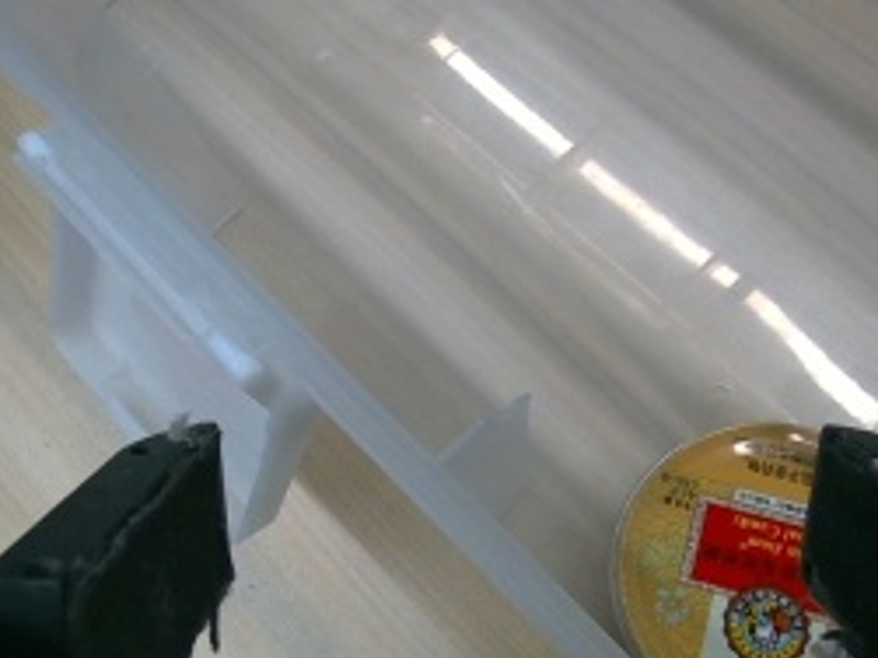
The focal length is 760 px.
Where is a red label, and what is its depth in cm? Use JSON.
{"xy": [746, 544], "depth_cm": 16.8}
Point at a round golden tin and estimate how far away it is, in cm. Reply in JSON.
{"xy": [732, 635], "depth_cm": 16.3}
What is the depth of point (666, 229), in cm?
21.7
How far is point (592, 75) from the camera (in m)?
0.231
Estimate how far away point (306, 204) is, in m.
0.230
